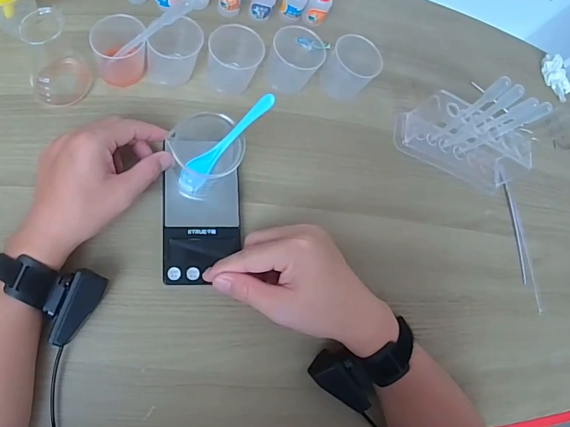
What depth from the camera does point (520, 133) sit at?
17.40 inches

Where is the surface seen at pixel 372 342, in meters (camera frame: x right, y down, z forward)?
(0.077, 0.105, 0.353)

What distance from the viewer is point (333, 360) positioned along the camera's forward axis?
375 mm

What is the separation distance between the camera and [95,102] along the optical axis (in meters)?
0.404

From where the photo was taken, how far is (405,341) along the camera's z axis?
36.8 cm

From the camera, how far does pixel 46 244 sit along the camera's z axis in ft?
1.006

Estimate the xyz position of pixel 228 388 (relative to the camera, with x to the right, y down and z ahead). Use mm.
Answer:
(-48, 163, 384)

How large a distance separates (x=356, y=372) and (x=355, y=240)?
0.451 feet

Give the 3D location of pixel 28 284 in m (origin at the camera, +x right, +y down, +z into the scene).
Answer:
(-0.200, 0.053, 0.297)

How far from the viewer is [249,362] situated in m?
0.395

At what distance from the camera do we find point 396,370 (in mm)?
355

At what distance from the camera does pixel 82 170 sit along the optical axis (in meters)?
0.317

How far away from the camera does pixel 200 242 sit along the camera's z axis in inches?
15.33
